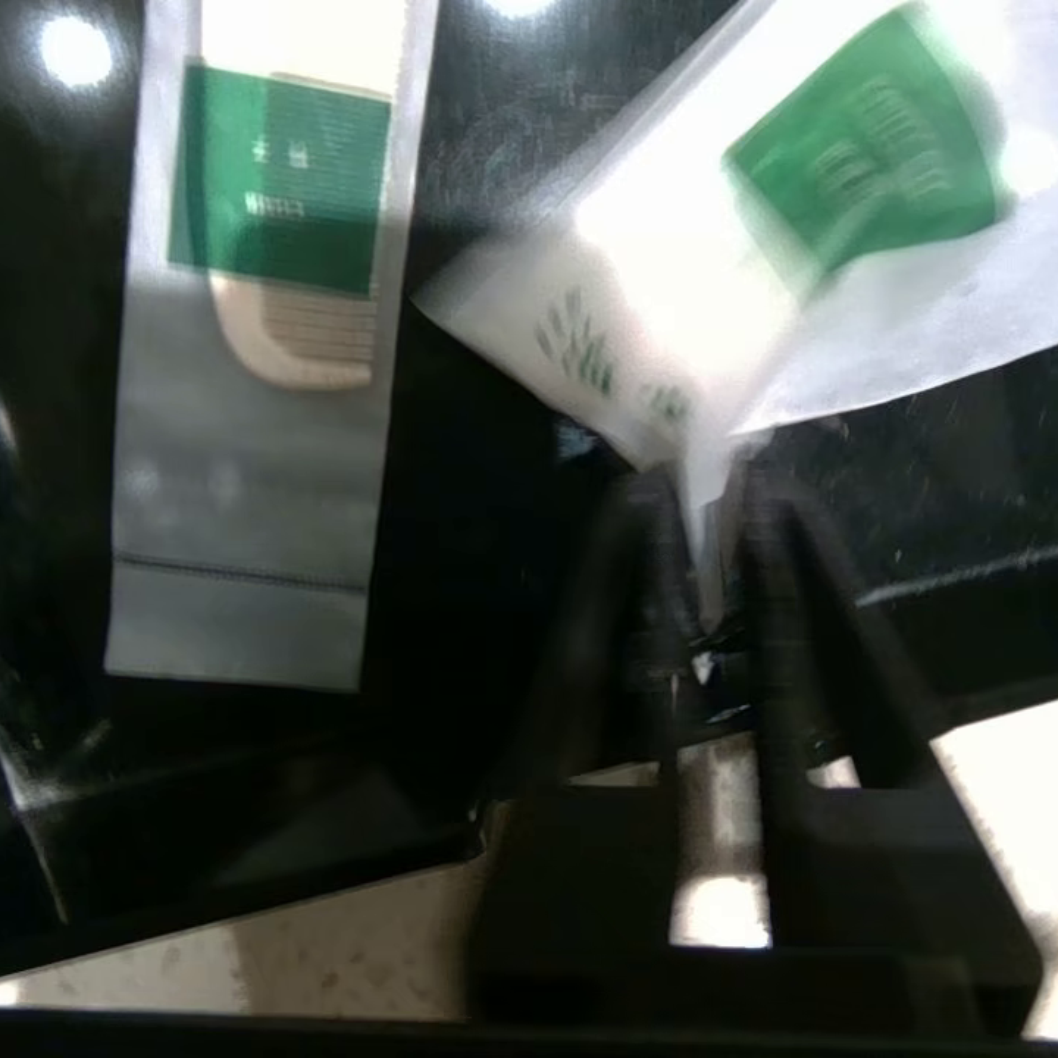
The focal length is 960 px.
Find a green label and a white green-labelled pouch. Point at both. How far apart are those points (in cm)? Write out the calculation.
Green label: at (278, 137), depth ≈ 13.8 cm
White green-labelled pouch: at (853, 222), depth ≈ 11.3 cm
Gap across the image ≈ 8.0 cm
Depth gap = 13.8 − 11.3 = 2.5 cm
Distance = √(gap across the image² + depth gap²) = √(8.0² + 2.5²) = 8.4 cm
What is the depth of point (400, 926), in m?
0.17
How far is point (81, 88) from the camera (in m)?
0.14
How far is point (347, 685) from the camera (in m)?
0.16
